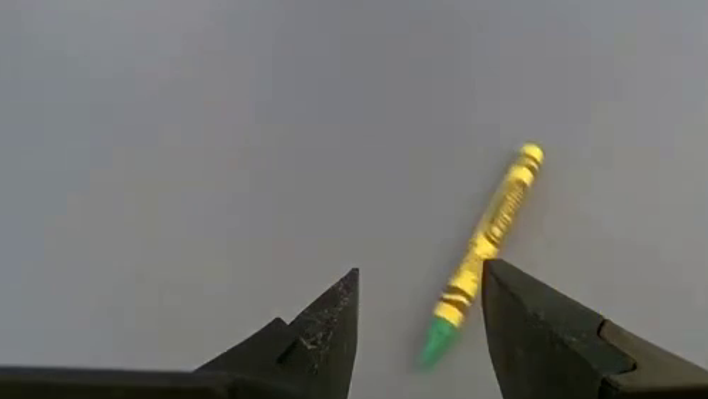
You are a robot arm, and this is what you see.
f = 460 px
distance the single yellow crayon @ x=485, y=247 to the spot at pixel x=90, y=365 = 12.9 cm.
the single yellow crayon @ x=485, y=247 camera distance = 15.4 cm.
depth at the spot at pixel x=382, y=281 = 15.2 cm.
estimated depth of the spot at pixel x=277, y=252 = 15.9 cm.
the spot at pixel x=492, y=345 distance from lens = 9.4 cm.
the spot at pixel x=594, y=104 camera depth = 19.2 cm.
lens-to-spot at pixel x=90, y=365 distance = 14.0 cm.
the spot at pixel x=520, y=305 depth from viewpoint = 7.8 cm.
